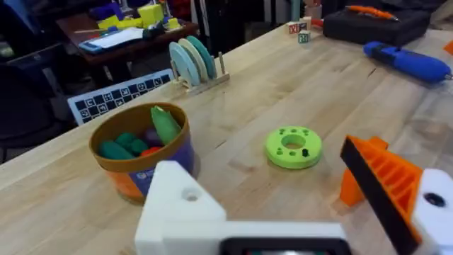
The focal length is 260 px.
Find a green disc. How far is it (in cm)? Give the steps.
Pixel: (293, 142)
Endpoints: (265, 147), (321, 147)
Size in the image = 321 - 265 = 56 px
Physical size ≈ 8.5 cm
Depth = focal length × physical size / size in the image = 260 × 8.5 / 56 = 39.5 cm
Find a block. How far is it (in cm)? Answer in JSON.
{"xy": [304, 34], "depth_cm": 79.4}
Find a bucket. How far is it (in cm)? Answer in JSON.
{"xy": [129, 172], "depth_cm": 32.1}
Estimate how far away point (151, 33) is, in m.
1.417
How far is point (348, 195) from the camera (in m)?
0.327
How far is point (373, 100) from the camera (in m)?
0.513
